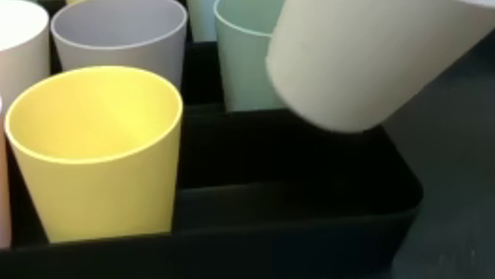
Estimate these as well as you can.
(1) If the image were displayed upside down on a monitor, which of the yellow cup seen at (93, 121) or the sage green cup seen at (247, 8) would a viewer see further up the screen?
Solution: the yellow cup
(2) If the photo were mistakenly rotated 180 degrees and then flipped top-to-bottom, which side of centre would the yellow cup seen at (93, 121) be on, left or right?
Solution: right
(3) Does the yellow cup seen at (93, 121) lie within pixel columns 0 to width / 2?
Solution: yes
